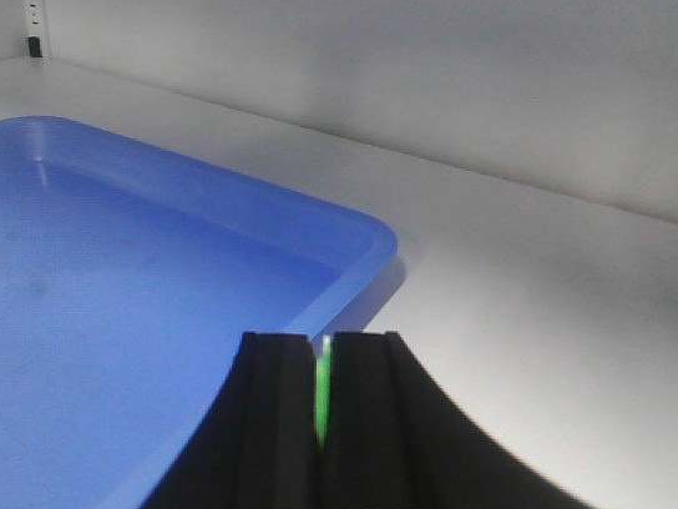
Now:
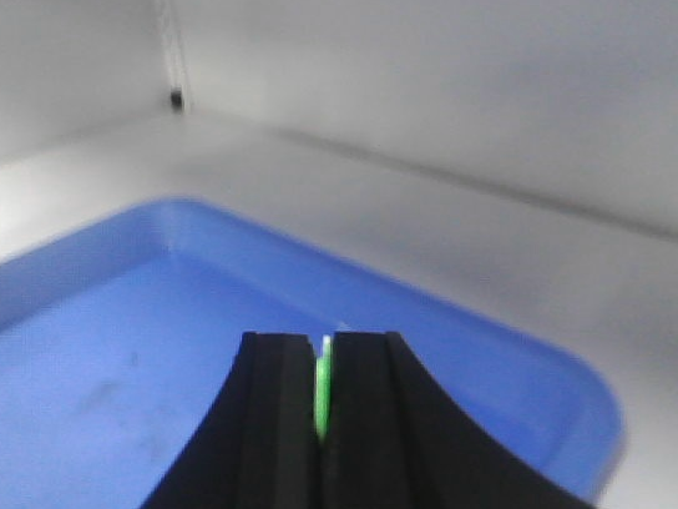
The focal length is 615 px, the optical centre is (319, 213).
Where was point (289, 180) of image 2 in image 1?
[151, 117]
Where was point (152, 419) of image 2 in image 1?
[32, 273]
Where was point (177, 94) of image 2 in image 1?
[35, 41]
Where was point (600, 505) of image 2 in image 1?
[382, 309]
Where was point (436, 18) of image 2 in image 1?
out of view
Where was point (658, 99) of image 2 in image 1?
[447, 54]
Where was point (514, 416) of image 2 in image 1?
[328, 262]
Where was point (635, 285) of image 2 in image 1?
[425, 191]
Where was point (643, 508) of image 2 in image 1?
[411, 309]
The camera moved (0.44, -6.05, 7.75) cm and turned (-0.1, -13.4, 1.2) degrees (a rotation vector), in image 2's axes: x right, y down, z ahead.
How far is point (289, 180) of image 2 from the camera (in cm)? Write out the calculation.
Same point in image 1: (151, 117)
Lens distortion: small
Corrected for the turn = (151, 117) rotated by (0.1, 13.4, -1.2) degrees = (297, 121)
Parallax in y = 121 - 180 = -59 px
Pixels from centre = 121 - 213 = -92 px
Depth = (focal length · move down - pixels from centre · move ahead) / parallax = (615 · (-6.05) - (-92) · 7.75) / (-59) = (-3720.75 - (-713)) / (-59) = -3007.75 / (-59) = 51.0 cm
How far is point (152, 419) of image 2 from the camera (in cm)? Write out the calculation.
Same point in image 1: (32, 273)
Lens distortion: small
Corrected for the turn = (32, 273) rotated by (0.1, 13.4, -1.2) degrees = (194, 272)
Parallax in y = 272 - 419 = -147 px
Pixels from centre = 272 - 213 = 59 px
Depth = (focal length · move down - pixels from centre · move ahead) / parallax = (615 · (-6.05) - 59 · 7.75) / (-147) = (-3720.75 - 457.25) / (-147) = -4178 / (-147) = 28.4 cm
